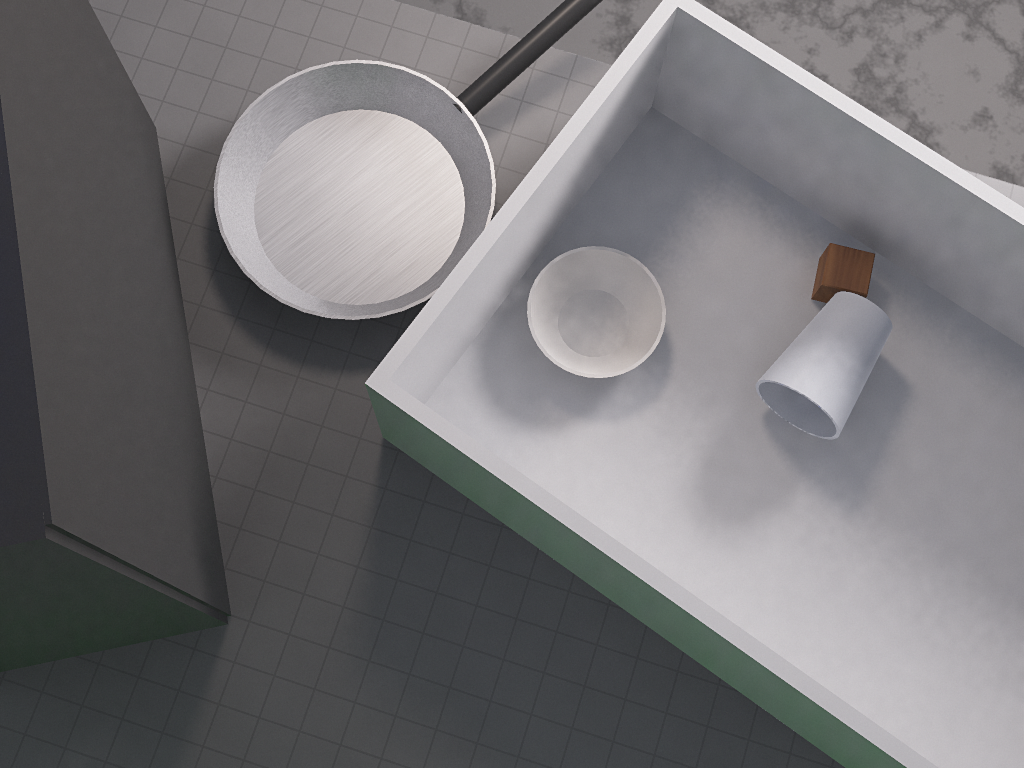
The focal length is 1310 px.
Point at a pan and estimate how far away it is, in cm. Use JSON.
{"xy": [365, 180], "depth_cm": 116.2}
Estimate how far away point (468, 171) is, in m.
1.153
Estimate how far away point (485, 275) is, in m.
1.011
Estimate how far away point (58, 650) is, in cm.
99.7
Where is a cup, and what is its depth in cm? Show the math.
Pixel: (827, 366)
Opposite edges: (790, 423), (855, 294)
Apparent span = sqrt((855 - 790)^2 + (423 - 294)^2) = 144 px
Real span ≈ 12.1 cm
Depth = focal length * real span / apparent span = 1310 * 12.1 / 144 = 110.1 cm
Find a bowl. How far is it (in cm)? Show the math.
Pixel: (596, 312)
Opposite edges: (527, 312), (665, 312)
Apparent span = 665 - 527 = 138 px
Real span ≈ 11.6 cm
Depth = focal length * real span / apparent span = 1310 * 11.6 / 138 = 110.1 cm
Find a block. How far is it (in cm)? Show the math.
Pixel: (842, 272)
Opposite edges: (817, 270), (869, 281)
Apparent span = sqrt((869 - 817)^2 + (281 - 270)^2) = 53 px
Real span ≈ 4.4 cm
Depth = focal length * real span / apparent span = 1310 * 4.4 / 53 = 108.8 cm
